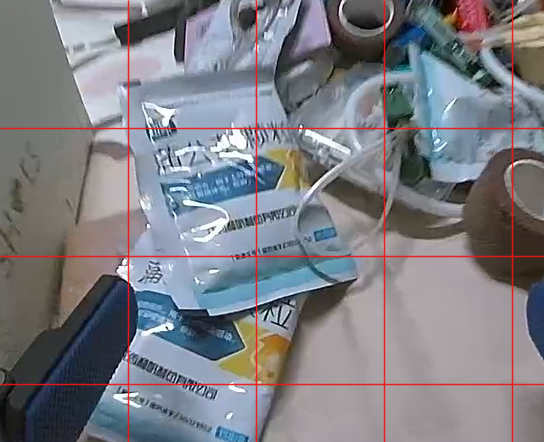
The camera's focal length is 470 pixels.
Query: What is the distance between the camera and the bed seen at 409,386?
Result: approx. 13.8 cm
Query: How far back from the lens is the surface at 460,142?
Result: approx. 17.4 cm
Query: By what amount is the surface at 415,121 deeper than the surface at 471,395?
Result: approx. 4.7 cm
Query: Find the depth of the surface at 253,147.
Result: approx. 17.5 cm
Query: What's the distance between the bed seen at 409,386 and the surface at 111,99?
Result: approx. 24.7 cm
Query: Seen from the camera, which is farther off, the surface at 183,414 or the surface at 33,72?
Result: the surface at 33,72
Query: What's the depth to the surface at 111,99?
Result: approx. 28.9 cm
